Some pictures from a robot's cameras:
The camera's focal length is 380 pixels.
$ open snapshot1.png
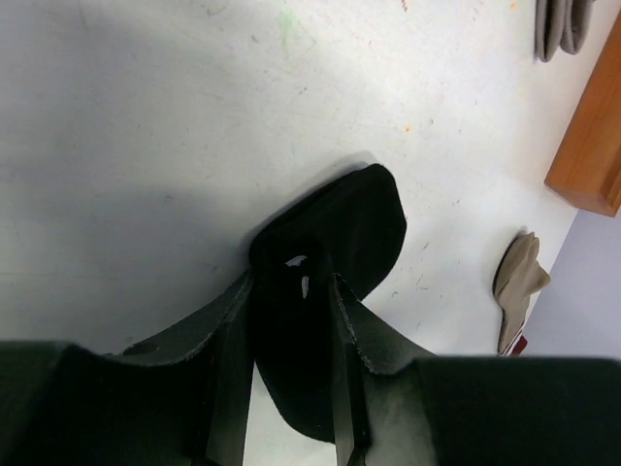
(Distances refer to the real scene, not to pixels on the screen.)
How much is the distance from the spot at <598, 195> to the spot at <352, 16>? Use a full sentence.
Measured in 3D, the distance from the spot at <598, 195> to the spot at <352, 16> is 36.5 centimeters.
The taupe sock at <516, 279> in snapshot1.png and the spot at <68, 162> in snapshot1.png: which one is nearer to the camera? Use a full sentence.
Of the taupe sock at <516, 279> in snapshot1.png and the spot at <68, 162> in snapshot1.png, the shallower in depth is the spot at <68, 162> in snapshot1.png.
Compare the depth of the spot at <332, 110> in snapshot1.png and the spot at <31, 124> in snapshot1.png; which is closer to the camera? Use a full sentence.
Between the spot at <332, 110> in snapshot1.png and the spot at <31, 124> in snapshot1.png, the one closer to the camera is the spot at <31, 124> in snapshot1.png.
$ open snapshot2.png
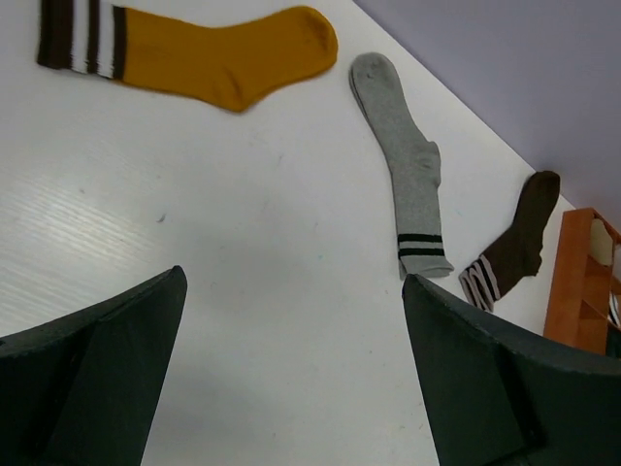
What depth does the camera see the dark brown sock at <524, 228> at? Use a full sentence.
The picture puts the dark brown sock at <524, 228> at a depth of 61.8 centimeters.
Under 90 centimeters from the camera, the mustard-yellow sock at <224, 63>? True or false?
True
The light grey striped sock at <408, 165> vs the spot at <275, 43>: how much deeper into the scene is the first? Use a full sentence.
Relative to the spot at <275, 43>, the light grey striped sock at <408, 165> is further back by 7.6 centimeters.
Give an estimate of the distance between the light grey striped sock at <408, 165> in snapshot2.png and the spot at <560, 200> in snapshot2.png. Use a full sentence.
The Euclidean distance from the light grey striped sock at <408, 165> in snapshot2.png to the spot at <560, 200> in snapshot2.png measures 38.1 centimeters.
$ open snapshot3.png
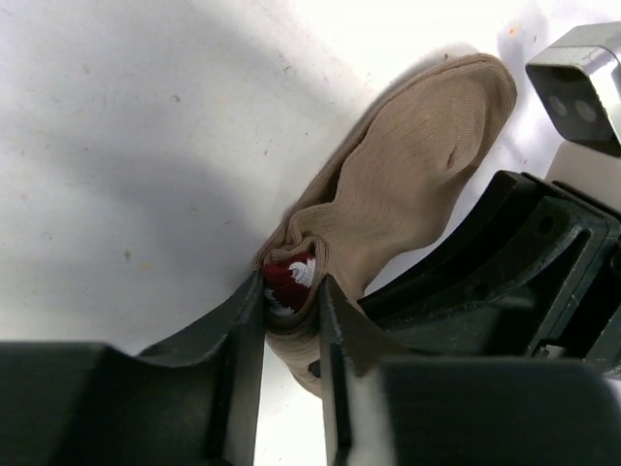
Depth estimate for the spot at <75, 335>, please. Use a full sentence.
The spot at <75, 335> lies at roughly 12.3 centimeters from the camera.
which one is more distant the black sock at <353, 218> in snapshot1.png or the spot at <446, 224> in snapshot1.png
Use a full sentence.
Of the black sock at <353, 218> in snapshot1.png and the spot at <446, 224> in snapshot1.png, the one farther from the camera is the spot at <446, 224> in snapshot1.png.
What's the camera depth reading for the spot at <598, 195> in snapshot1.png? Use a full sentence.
In camera coordinates, the spot at <598, 195> in snapshot1.png has a depth of 37.7 centimeters.
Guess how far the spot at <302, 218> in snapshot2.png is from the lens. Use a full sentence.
Measured from the camera, the spot at <302, 218> in snapshot2.png is 43.0 centimeters away.
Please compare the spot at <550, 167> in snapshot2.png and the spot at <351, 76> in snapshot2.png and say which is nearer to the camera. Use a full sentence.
Comparing how far the spot at <550, 167> in snapshot2.png and the spot at <351, 76> in snapshot2.png are from the camera, the nearer is the spot at <351, 76> in snapshot2.png.
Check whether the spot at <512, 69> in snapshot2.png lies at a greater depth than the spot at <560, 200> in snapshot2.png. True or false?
False
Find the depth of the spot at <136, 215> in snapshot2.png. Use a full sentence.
The spot at <136, 215> in snapshot2.png appears at a camera distance of 34.7 centimeters.
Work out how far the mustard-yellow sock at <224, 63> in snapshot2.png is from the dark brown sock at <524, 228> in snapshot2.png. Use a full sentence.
The straight-line distance between the mustard-yellow sock at <224, 63> in snapshot2.png and the dark brown sock at <524, 228> in snapshot2.png is 52.2 centimeters.
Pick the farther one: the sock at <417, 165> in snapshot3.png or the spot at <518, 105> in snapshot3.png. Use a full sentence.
Checking the sock at <417, 165> in snapshot3.png against the spot at <518, 105> in snapshot3.png, the farther from the camera turns out to be the spot at <518, 105> in snapshot3.png.
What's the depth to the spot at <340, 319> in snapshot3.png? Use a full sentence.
Relative to the camera, the spot at <340, 319> in snapshot3.png sits at a depth of 9.5 centimeters.
